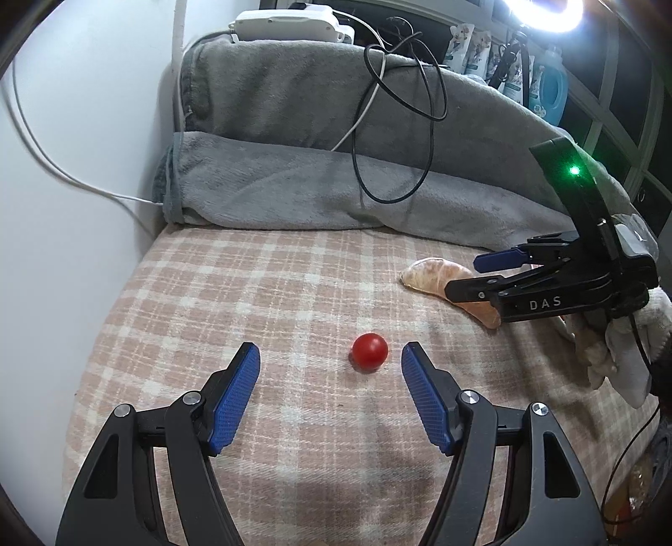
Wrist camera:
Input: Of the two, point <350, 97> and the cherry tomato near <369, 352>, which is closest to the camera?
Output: cherry tomato near <369, 352>
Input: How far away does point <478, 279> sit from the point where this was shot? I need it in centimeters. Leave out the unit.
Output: 18
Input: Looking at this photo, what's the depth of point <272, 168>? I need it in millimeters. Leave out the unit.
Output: 255
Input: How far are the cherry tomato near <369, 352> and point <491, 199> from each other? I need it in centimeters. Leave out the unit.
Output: 25
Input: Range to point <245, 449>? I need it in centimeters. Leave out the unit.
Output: 12
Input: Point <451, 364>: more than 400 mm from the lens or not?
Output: No
